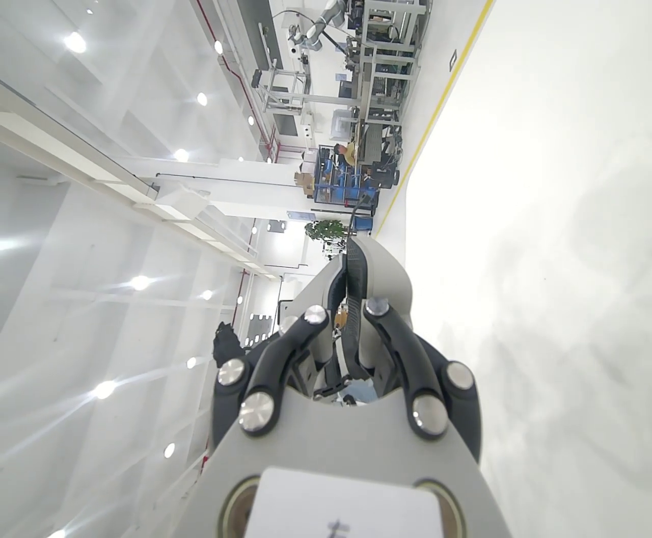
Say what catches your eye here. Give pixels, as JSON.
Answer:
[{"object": "thin black zip tie", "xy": [356, 207]}]

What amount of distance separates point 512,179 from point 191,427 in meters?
7.034

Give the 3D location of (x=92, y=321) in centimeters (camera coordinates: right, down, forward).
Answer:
(-367.8, 101.0, 330.5)

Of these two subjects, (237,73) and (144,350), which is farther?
(237,73)

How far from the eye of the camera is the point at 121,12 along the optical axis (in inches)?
136.47

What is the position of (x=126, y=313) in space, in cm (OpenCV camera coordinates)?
(-361.6, 101.9, 375.2)

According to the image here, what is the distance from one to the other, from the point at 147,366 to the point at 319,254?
442.1cm

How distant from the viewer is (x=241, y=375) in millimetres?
69

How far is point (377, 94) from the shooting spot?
11.987 feet

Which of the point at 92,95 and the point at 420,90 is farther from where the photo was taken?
the point at 92,95

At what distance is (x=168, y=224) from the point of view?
4641mm

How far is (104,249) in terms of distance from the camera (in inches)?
141.07

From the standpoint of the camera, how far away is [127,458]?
11.907 feet

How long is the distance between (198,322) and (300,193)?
374.4 centimetres

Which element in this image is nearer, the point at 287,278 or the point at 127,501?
the point at 127,501

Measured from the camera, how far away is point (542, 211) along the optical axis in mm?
186

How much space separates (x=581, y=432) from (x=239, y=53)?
7232 mm

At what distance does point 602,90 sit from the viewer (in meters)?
0.149
